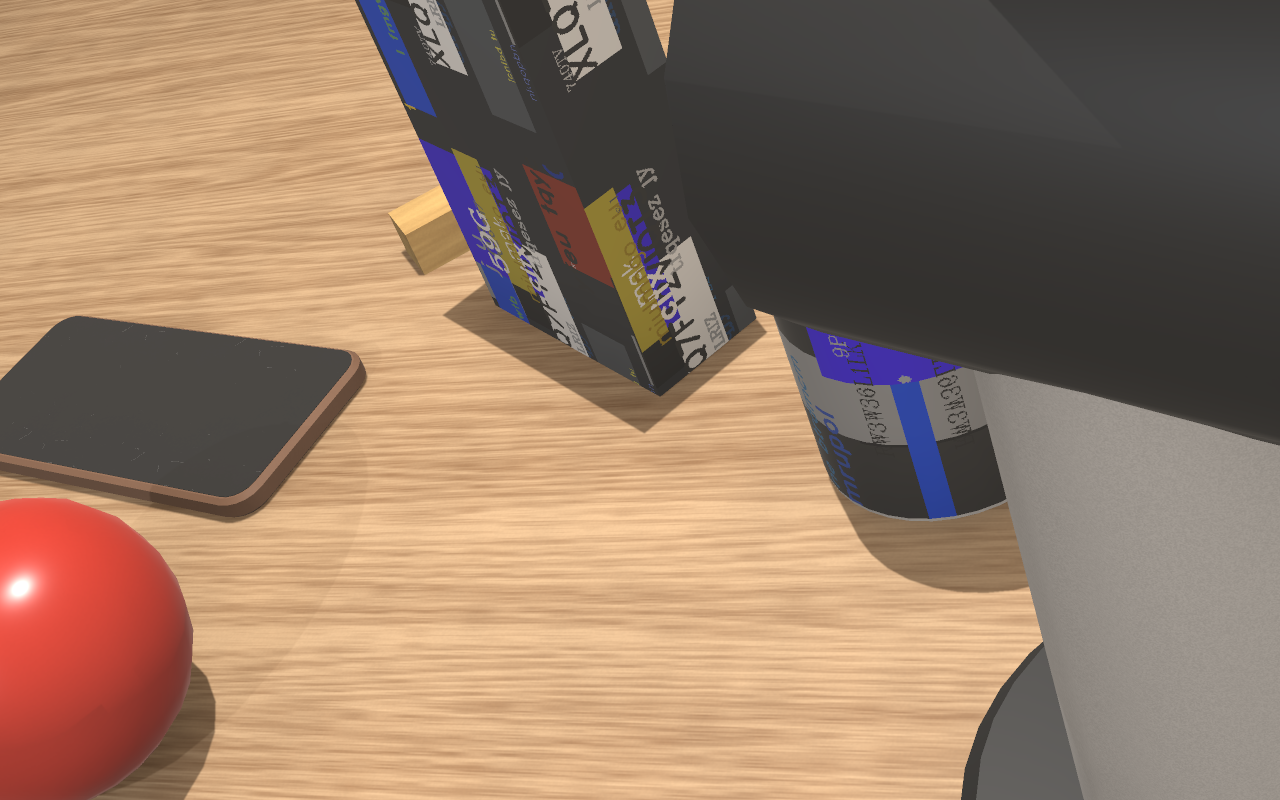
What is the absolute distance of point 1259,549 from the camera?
0.248 m

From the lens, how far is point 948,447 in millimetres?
435

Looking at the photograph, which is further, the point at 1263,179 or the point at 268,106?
the point at 268,106

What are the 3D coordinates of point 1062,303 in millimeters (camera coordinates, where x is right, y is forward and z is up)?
(49, 213, 11)

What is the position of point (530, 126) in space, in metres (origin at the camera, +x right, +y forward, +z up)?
(-0.029, 0.478, 0.071)

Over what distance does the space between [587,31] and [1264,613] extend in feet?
0.862

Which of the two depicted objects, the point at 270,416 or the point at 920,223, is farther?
the point at 270,416

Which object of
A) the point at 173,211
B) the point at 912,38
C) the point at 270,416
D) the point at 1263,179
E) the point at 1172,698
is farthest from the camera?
the point at 173,211

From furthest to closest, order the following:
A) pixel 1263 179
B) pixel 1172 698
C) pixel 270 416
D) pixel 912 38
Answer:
pixel 270 416 > pixel 1172 698 > pixel 912 38 > pixel 1263 179

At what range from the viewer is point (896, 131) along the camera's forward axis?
0.216 m

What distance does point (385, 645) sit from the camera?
1.594ft

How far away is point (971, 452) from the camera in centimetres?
43.7

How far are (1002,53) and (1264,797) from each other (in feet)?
0.454

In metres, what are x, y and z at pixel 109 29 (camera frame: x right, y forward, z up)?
(-0.248, 0.856, 0.173)

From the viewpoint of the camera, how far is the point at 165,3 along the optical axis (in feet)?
2.815

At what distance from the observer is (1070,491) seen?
257 millimetres

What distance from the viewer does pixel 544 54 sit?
18.07 inches

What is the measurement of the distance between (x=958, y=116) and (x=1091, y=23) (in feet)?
0.062

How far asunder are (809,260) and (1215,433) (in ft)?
0.185

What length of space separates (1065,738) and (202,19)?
1.975 ft

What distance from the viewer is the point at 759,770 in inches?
16.41

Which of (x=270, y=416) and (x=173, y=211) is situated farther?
(x=173, y=211)

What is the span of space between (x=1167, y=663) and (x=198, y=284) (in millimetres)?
460
